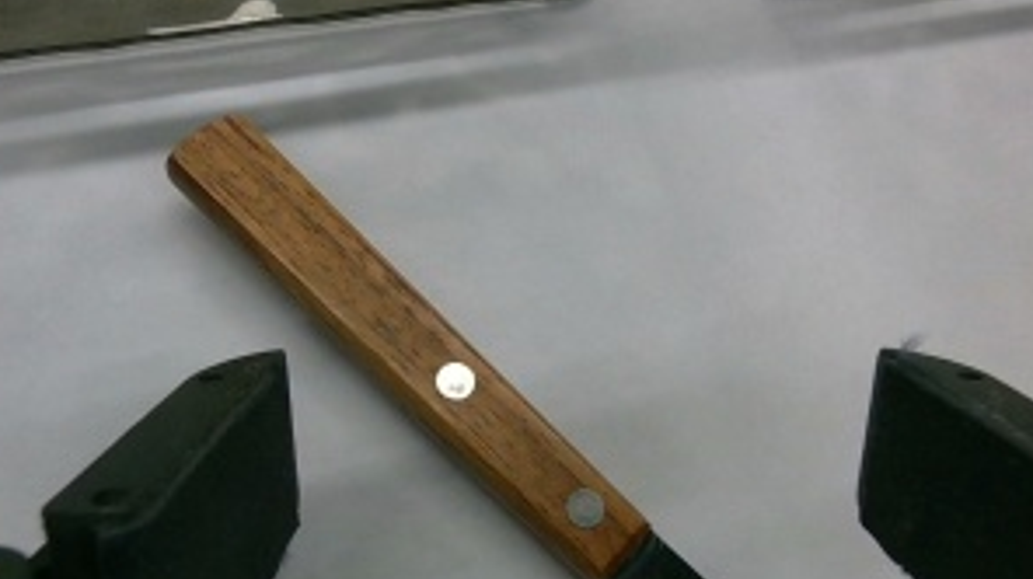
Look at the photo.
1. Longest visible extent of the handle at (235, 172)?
My estimate is 0.098 m.
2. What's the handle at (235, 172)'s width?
Close to 0.014 m.
